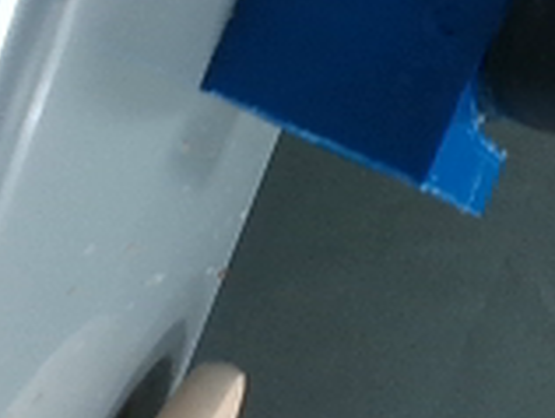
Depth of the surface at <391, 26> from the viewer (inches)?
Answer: 6.2
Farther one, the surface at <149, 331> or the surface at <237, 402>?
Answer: surface at <237, 402>
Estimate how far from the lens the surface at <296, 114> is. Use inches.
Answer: 6.4
